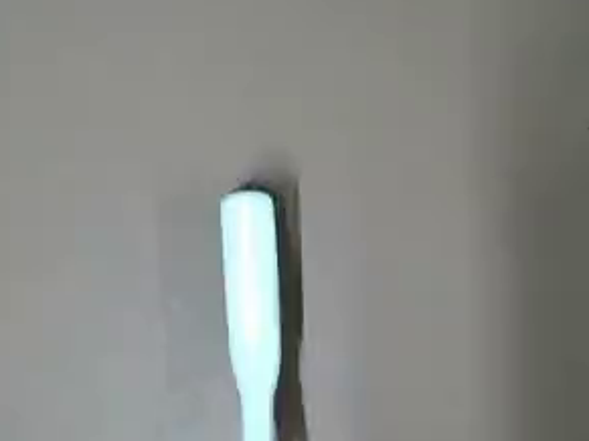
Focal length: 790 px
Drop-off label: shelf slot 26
Query: Is the point seen at (251, 375) less than 0.8 m from the camera?
Result: yes
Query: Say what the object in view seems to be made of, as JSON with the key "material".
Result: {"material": "possibly plastic"}
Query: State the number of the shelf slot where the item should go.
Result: The item should go in shelf slot 26.
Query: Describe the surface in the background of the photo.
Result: It is a plain, smooth-looking grey surface with some soft shadows.
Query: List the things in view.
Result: A pale, handle-like object and its shadow
Query: Calculate the distance from the surface at (320, 219) to the point seen at (251, 375). Measure in meters. Just the number.
Result: 0.134
